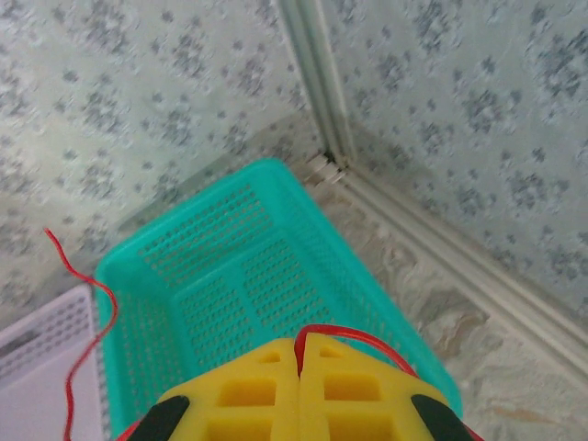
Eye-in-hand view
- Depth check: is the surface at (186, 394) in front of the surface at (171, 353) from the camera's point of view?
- Yes.
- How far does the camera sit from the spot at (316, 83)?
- 49.9 centimeters.
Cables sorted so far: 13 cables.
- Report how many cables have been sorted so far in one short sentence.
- 13 cables have been sorted so far.
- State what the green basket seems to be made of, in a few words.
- Green plastic
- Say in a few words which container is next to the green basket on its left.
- A pale lilac-white basket
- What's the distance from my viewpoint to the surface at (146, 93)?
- 40.6 centimeters.
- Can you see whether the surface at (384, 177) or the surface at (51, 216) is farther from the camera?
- The surface at (384, 177).
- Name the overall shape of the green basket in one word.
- Rectangular
